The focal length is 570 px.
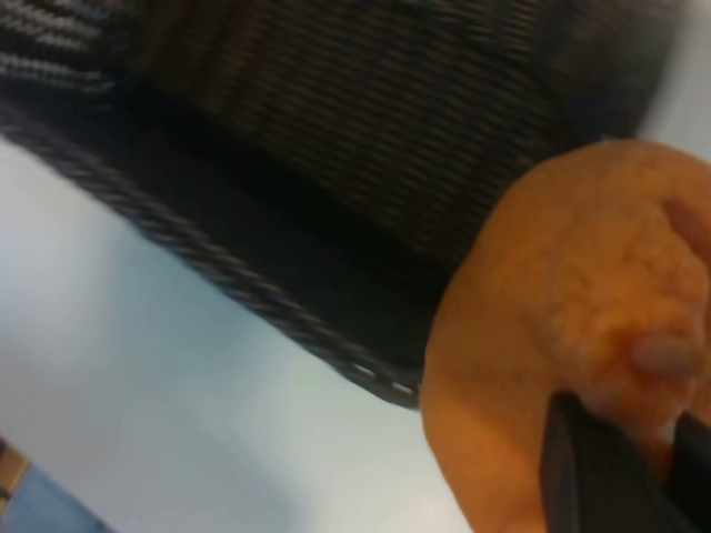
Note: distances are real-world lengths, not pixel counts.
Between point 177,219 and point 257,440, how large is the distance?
0.149 metres

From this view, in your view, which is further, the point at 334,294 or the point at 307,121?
the point at 307,121

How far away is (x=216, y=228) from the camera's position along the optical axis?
10.75 inches

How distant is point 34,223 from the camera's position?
39.1cm

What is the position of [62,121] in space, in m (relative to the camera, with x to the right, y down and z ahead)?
(-0.158, -0.071, 0.308)

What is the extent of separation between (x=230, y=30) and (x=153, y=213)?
145mm

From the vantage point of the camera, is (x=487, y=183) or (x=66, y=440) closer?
(x=487, y=183)

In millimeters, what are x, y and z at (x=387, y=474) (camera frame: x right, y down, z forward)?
(16, 123, 319)

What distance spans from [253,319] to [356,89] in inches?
5.85

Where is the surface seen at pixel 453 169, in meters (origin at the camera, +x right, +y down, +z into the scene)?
(0.052, -0.046, 0.310)

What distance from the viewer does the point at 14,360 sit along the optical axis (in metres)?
0.389

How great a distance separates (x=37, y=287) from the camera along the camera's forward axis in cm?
38.8

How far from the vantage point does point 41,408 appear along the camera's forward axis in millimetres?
382

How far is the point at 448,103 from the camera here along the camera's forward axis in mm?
312

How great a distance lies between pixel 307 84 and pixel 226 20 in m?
0.071

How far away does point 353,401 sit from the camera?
0.326 meters

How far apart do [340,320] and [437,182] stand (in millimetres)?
108

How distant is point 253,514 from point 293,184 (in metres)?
0.196

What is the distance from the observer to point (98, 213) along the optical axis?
14.89 inches

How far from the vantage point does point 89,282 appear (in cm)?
37.7
